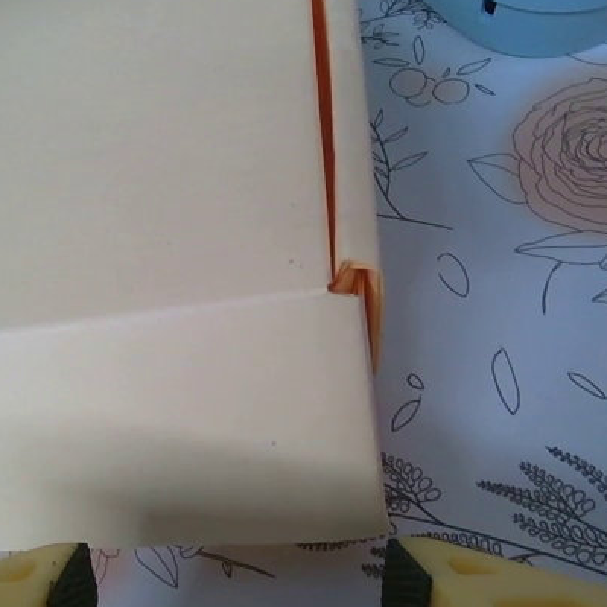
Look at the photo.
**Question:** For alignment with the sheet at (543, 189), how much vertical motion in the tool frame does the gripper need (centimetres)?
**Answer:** 4.8 cm up

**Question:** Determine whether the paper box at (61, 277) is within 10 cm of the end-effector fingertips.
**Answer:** Yes

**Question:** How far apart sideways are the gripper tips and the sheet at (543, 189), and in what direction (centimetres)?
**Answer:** 6.5 cm right

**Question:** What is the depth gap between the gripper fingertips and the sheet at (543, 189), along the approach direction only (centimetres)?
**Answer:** 5.7 cm

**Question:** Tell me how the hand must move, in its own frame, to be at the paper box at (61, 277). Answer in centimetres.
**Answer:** 2.8 cm left, 4.2 cm up, 1.8 cm forward

